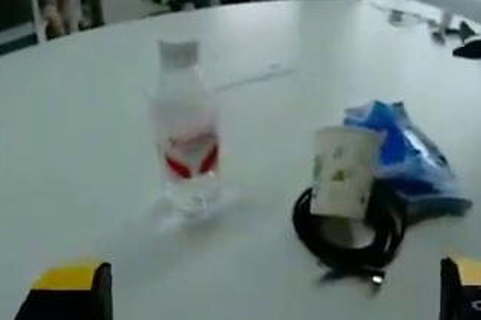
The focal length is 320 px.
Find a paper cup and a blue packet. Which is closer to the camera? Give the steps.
Paper cup: at (347, 150), depth ~ 28.2 cm
Blue packet: at (413, 168), depth ~ 32.3 cm
Depths: 28.2 < 32.3
Closer to the camera: paper cup
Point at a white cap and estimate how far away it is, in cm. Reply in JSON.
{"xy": [180, 55], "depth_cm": 22.2}
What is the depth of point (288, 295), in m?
0.243
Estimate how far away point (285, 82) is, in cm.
58.8
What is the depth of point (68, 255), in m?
0.249
